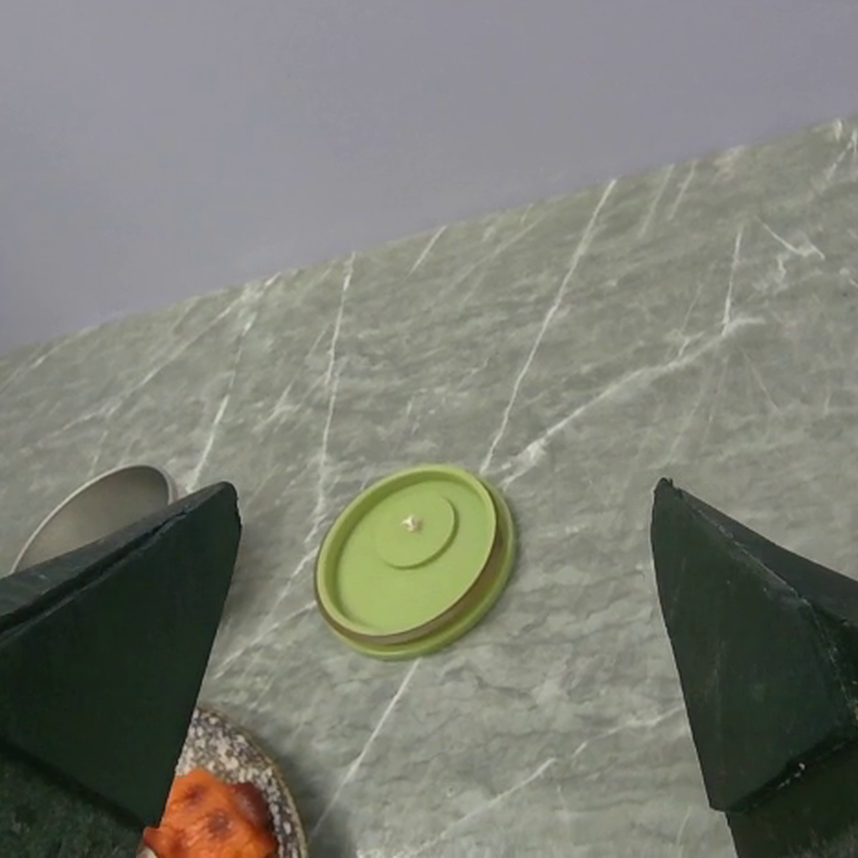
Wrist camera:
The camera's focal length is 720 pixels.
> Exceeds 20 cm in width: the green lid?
No.
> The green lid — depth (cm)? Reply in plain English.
Approximately 37.8 cm.
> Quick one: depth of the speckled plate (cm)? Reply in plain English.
That's 34.4 cm.
